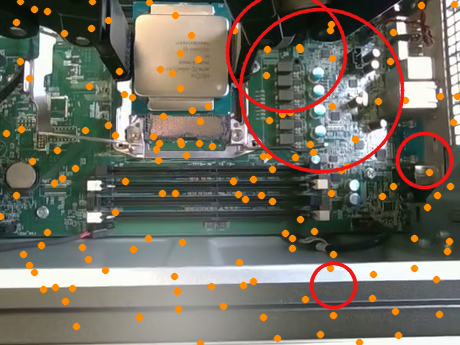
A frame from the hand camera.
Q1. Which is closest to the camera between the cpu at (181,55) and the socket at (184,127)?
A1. The cpu.

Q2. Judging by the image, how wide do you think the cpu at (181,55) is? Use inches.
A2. 1.5 inches.

